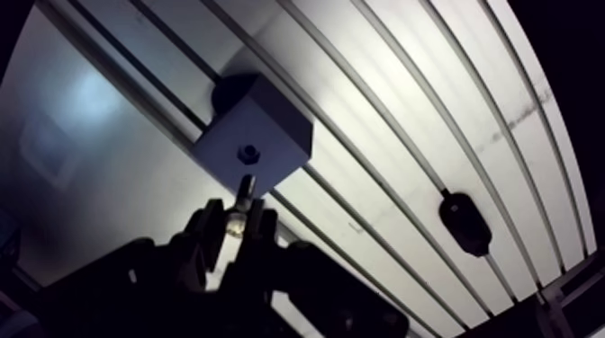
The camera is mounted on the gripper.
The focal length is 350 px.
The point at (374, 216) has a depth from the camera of 15.5 inches.
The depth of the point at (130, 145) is 13.9 inches.
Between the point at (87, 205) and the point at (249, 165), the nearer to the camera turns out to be the point at (249, 165).
